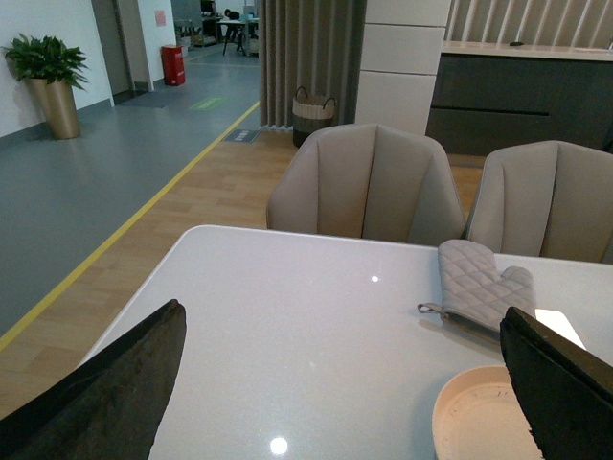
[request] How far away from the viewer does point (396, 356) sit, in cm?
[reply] approx. 53.0 cm
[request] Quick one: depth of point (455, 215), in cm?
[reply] approx. 82.9 cm
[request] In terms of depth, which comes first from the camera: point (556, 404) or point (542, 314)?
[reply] point (556, 404)
